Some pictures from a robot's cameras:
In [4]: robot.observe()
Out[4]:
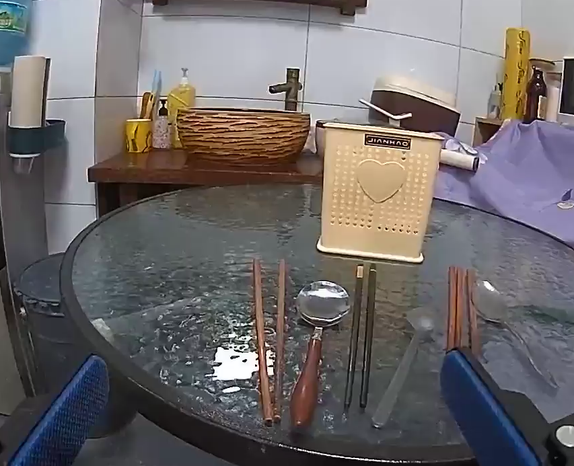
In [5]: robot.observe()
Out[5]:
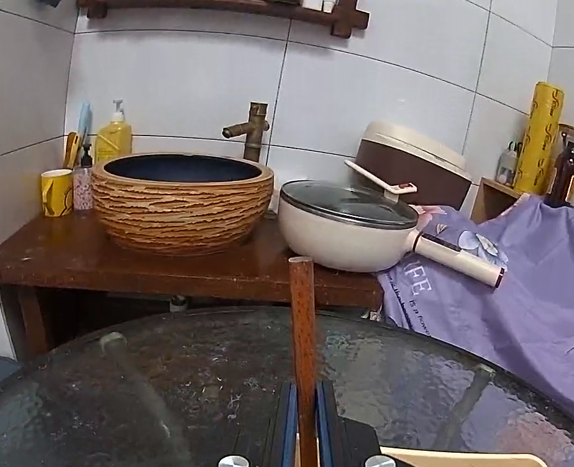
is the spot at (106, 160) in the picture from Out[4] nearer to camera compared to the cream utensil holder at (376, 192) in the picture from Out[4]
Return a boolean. False
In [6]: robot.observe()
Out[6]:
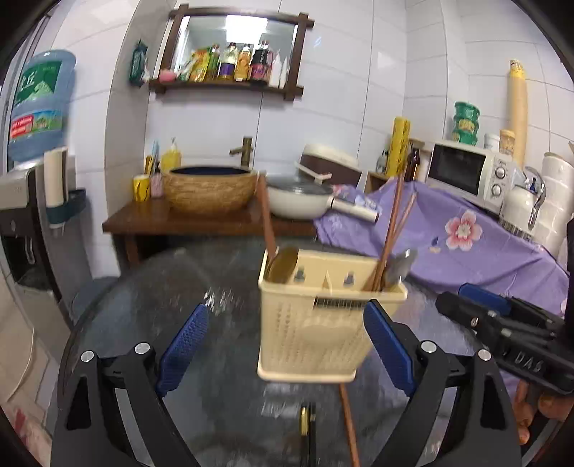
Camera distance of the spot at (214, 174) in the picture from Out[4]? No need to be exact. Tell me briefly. Somewhere near 1009mm.
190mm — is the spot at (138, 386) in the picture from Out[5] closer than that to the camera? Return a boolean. False
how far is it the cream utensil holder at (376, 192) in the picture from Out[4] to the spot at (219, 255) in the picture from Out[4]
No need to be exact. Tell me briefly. approx 199mm
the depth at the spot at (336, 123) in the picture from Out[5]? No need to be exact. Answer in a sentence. I'd estimate 1047mm.
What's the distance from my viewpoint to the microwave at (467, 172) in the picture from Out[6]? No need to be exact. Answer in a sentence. The microwave at (467, 172) in the picture from Out[6] sits about 678mm away.
